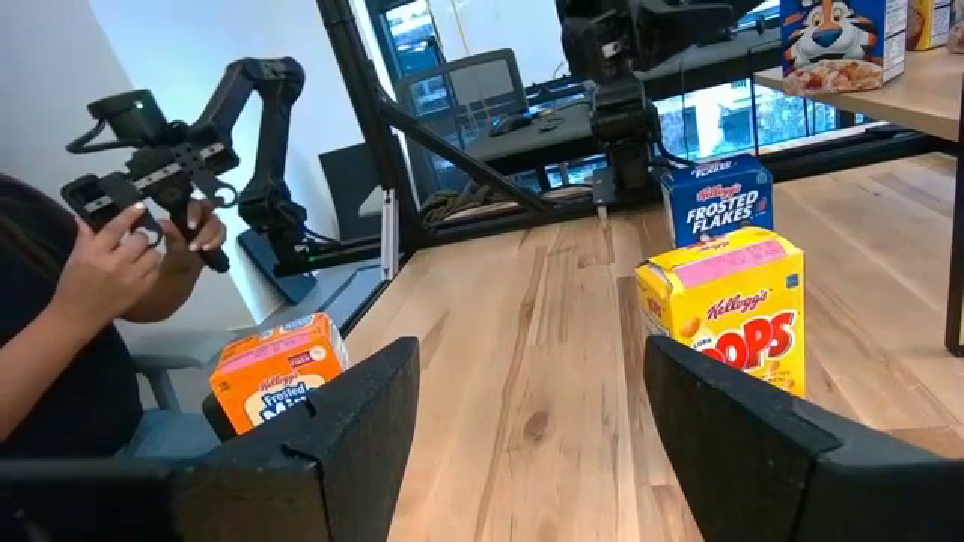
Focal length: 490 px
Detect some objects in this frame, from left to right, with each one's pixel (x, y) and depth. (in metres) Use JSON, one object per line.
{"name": "orange cereal box", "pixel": [255, 378], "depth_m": 0.293}
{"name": "black office chair", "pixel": [460, 100], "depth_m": 1.869}
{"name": "blue cereal box", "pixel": [711, 199], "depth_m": 0.375}
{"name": "yellow cereal box", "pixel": [735, 298], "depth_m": 0.242}
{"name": "wooden shelf", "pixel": [927, 98], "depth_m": 0.318}

